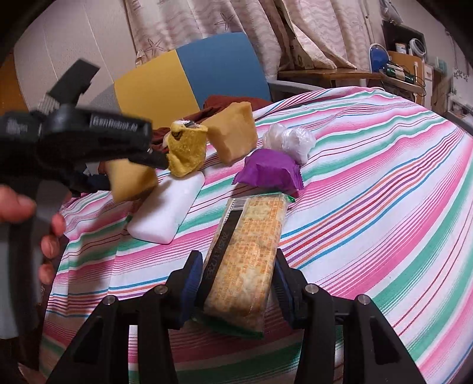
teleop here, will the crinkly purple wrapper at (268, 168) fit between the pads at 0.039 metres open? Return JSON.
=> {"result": false}
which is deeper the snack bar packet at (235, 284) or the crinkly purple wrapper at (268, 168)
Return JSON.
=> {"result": "crinkly purple wrapper"}
